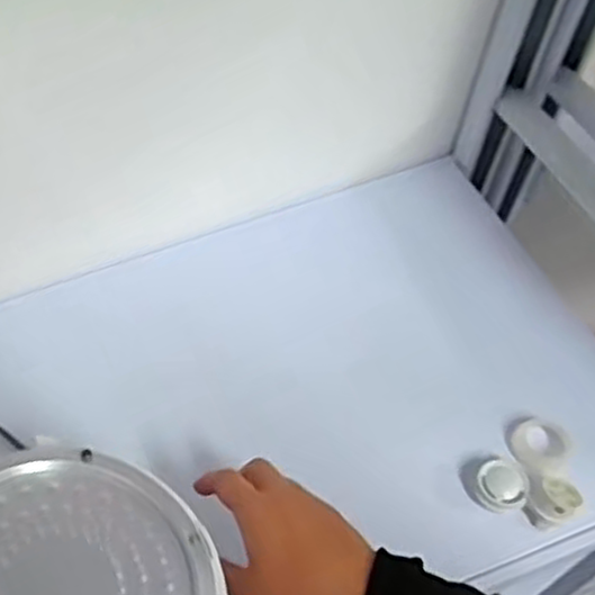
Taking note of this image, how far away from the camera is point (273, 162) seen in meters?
0.93

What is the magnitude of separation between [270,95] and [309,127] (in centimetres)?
5.7

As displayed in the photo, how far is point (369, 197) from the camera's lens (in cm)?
83.8

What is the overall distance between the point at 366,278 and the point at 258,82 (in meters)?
0.25

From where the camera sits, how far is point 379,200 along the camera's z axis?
83.7cm

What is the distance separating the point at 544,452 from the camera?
0.71 metres

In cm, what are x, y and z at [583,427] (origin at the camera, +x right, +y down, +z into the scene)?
(24.9, 11.6, 77.1)

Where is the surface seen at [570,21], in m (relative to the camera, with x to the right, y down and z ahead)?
(0.250, -0.259, 0.802)

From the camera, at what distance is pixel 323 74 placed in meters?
0.87

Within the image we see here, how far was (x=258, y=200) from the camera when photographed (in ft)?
3.08

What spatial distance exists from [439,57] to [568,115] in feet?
0.46

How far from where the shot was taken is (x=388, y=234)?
832 mm

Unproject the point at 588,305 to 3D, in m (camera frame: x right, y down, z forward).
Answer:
(0.491, 0.012, 1.492)

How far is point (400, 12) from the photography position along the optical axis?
0.81m

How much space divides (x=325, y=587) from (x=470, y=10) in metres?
0.55

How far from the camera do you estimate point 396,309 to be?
834mm
